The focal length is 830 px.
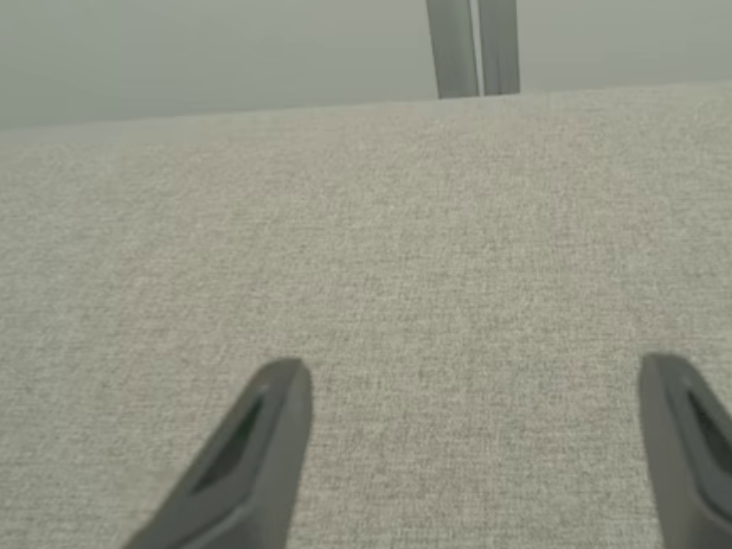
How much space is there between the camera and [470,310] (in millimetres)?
266

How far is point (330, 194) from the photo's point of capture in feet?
1.137

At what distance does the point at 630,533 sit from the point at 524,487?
2.9cm

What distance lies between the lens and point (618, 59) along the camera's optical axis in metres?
0.696

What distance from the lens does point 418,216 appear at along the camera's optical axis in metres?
0.321

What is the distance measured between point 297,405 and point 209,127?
0.368 metres

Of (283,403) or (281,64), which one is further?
(281,64)

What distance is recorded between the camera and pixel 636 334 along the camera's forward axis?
246 mm

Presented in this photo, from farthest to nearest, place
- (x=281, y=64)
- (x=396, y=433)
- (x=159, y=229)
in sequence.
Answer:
(x=281, y=64)
(x=159, y=229)
(x=396, y=433)

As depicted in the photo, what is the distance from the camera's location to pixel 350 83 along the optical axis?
74.7cm

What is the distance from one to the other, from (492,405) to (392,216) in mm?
112

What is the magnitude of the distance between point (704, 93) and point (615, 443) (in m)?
0.251

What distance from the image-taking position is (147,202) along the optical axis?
0.367 m

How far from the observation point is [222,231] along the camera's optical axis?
0.334 meters

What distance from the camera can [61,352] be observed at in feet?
0.927

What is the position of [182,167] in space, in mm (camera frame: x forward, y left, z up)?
(398, 84, 49)

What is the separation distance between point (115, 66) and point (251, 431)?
2.426ft

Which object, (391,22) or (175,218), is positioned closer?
(175,218)

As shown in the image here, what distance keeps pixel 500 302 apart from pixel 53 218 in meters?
0.206

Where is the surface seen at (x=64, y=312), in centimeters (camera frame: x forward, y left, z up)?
(30.3, 10.5, -1.4)

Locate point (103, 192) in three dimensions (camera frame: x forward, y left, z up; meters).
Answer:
(0.384, 0.116, 0.036)

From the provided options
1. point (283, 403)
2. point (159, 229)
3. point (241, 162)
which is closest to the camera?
point (283, 403)
